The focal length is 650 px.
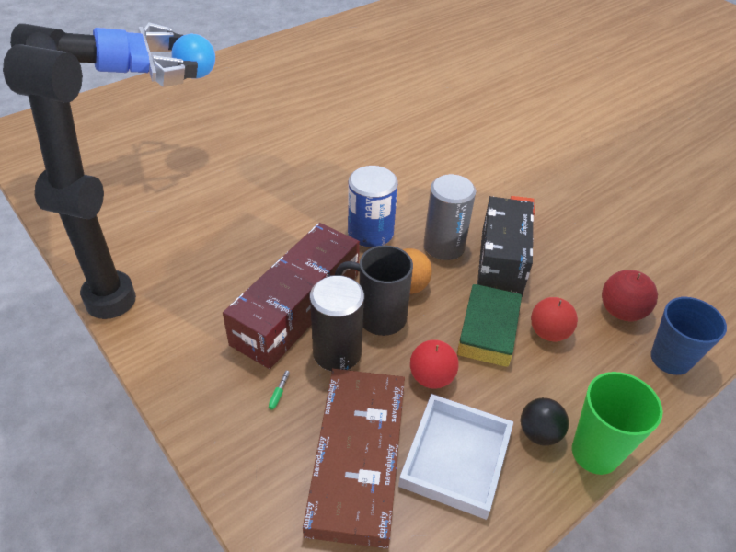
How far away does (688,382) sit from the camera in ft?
2.846

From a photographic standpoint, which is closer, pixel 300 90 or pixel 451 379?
pixel 451 379

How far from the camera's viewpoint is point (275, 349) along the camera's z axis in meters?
0.848

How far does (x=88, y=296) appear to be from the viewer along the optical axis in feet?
2.925

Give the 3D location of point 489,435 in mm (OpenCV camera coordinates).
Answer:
(150, 196, 799)

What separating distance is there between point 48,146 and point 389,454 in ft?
1.708

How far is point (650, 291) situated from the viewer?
35.23 inches

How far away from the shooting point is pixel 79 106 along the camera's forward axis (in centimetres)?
127.7

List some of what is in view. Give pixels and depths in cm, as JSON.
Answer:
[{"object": "mug", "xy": [380, 294], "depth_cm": 84.6}, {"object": "sponge", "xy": [489, 325], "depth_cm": 88.2}, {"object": "cup", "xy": [693, 324], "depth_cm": 87.4}, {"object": "tray", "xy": [457, 456], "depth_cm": 77.8}]

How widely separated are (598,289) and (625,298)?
8.6 centimetres

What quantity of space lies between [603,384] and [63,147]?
2.198ft

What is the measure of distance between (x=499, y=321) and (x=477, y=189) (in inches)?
12.88

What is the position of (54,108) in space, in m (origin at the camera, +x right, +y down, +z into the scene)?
(-0.341, -0.183, 0.707)

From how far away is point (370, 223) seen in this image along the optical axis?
0.984 metres

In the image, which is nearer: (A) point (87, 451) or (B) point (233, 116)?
(B) point (233, 116)

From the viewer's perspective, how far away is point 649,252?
1040mm

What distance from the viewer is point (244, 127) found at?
4.085 feet

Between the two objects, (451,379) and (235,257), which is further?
(235,257)
